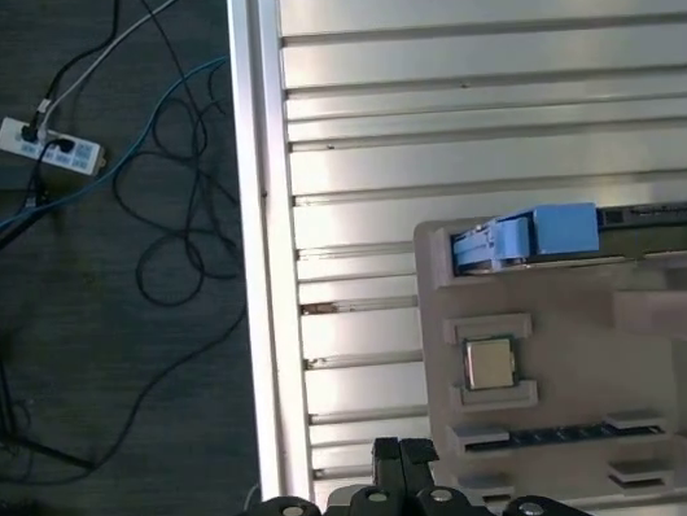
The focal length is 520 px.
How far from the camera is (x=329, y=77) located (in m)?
0.386

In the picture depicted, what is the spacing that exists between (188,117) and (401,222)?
100.9cm

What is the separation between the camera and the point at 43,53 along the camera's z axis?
126.7cm

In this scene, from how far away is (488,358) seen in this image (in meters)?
0.350

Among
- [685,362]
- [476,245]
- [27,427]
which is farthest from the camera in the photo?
[27,427]

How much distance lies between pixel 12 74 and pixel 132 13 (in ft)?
1.062

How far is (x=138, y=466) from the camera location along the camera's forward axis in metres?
1.213

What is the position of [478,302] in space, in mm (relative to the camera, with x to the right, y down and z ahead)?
(97, 32, 363)

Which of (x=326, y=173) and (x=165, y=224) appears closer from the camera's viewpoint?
(x=326, y=173)

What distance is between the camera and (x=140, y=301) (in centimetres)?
122.8

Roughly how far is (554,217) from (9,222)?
122.2cm

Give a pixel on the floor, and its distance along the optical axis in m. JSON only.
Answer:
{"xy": [87, 337], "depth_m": 1.228}

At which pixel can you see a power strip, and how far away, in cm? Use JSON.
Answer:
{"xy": [47, 147], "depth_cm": 122.8}

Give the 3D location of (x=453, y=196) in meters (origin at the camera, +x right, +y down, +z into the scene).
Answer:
(0.081, -0.045, 0.377)

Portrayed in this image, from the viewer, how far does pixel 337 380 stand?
1.228 ft

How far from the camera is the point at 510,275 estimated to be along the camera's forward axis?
36.3cm

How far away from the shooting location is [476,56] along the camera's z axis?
38.3 centimetres

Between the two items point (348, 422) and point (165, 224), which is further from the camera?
point (165, 224)

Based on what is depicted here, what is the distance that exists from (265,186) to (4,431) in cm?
111.8
